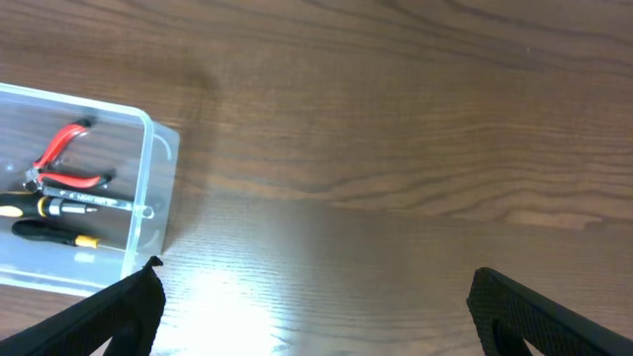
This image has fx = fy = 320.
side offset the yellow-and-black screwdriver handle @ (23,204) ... left 35 centimetres
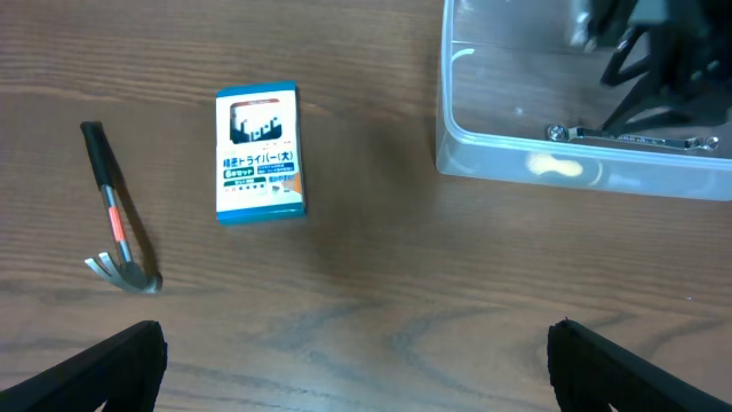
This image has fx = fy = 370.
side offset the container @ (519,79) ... right 16 centimetres
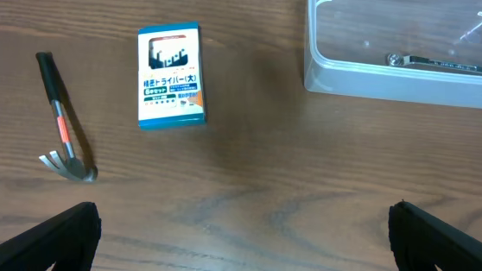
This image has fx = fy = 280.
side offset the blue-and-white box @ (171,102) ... left 10 centimetres
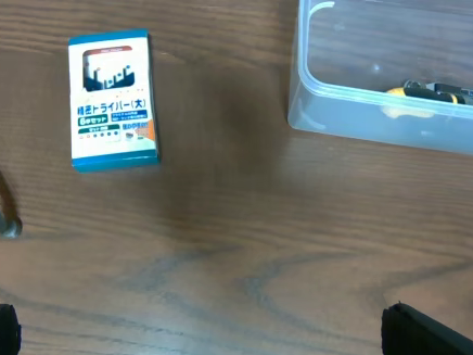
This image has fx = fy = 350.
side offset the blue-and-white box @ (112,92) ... left 9 centimetres
